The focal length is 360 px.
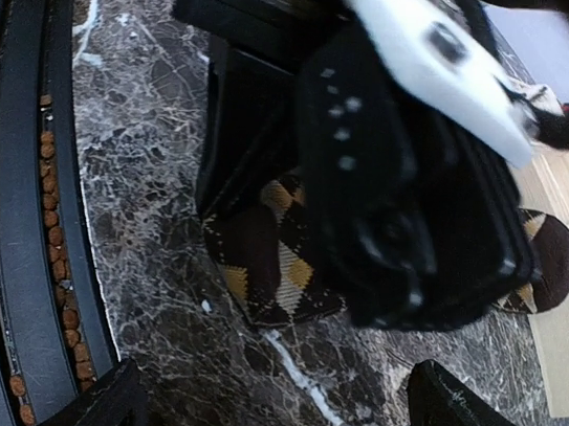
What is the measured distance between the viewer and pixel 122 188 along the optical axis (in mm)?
149

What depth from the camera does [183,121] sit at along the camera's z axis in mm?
176

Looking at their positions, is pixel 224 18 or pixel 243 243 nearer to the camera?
pixel 224 18

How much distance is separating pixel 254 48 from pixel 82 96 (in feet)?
0.383

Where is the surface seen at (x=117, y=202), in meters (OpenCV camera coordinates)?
(-0.073, -0.004, 0.146)

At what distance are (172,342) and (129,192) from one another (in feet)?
0.223

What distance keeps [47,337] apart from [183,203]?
0.084 metres

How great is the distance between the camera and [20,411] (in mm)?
99

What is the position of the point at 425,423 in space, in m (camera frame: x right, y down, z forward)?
(0.039, 0.059, 0.083)

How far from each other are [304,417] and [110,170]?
0.132 metres

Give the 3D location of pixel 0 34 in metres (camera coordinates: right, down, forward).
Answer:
(-0.168, -0.105, 0.147)

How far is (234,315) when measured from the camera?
0.150 meters

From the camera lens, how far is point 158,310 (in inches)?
5.38

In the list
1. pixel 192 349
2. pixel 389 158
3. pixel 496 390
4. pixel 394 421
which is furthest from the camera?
pixel 496 390

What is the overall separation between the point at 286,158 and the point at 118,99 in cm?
10.2

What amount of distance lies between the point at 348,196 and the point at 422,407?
0.254 ft

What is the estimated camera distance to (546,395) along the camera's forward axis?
0.220m

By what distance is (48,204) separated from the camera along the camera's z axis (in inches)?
5.35

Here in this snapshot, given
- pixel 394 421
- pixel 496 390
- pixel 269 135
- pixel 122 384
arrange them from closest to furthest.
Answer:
pixel 122 384, pixel 269 135, pixel 394 421, pixel 496 390

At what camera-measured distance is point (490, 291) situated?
0.041m

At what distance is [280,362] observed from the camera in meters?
0.149

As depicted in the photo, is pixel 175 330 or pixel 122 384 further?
pixel 175 330
